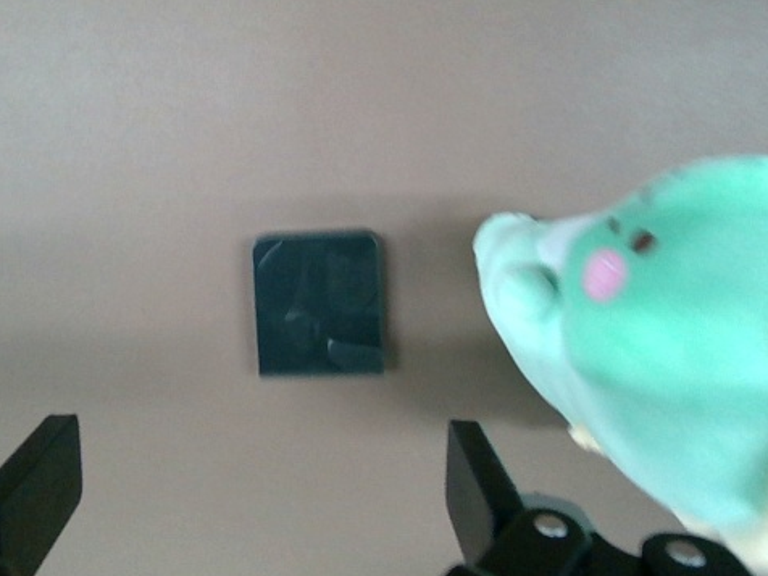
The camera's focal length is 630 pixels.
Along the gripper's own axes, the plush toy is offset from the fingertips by 0.121 m to the right, 0.021 m up and 0.034 m forward.
